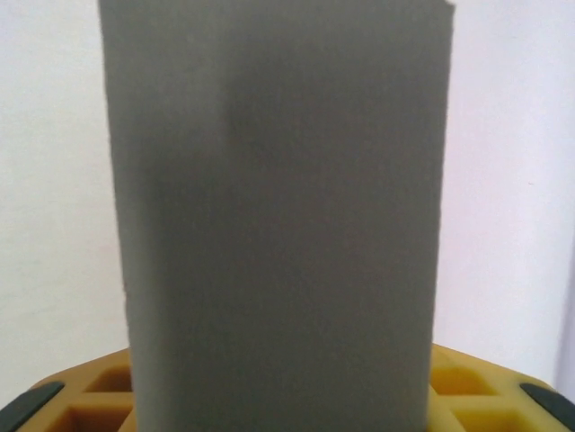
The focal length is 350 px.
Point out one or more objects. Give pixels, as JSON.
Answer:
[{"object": "paper box", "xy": [278, 225]}]

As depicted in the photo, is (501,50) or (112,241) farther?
(501,50)

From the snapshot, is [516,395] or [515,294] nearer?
[516,395]

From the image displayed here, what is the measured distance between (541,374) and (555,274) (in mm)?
117

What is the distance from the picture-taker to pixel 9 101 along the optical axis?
0.10 metres

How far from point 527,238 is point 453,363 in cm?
28.4

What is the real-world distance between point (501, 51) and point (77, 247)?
26.7 centimetres

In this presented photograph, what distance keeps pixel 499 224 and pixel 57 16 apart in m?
0.29

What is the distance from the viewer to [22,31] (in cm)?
10.4

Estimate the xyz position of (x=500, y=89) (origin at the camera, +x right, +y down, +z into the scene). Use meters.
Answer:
(0.144, -0.085, 0.236)

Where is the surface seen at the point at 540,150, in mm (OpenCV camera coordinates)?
(203, -52, 281)

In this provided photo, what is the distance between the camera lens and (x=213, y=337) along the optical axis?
4.9 cm

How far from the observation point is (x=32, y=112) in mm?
109

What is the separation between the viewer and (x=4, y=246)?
0.11 metres

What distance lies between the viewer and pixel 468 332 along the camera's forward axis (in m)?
0.28

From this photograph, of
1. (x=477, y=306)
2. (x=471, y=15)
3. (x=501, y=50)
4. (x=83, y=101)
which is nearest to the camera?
(x=83, y=101)

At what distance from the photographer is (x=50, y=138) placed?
0.11 m

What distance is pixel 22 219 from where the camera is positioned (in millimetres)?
113
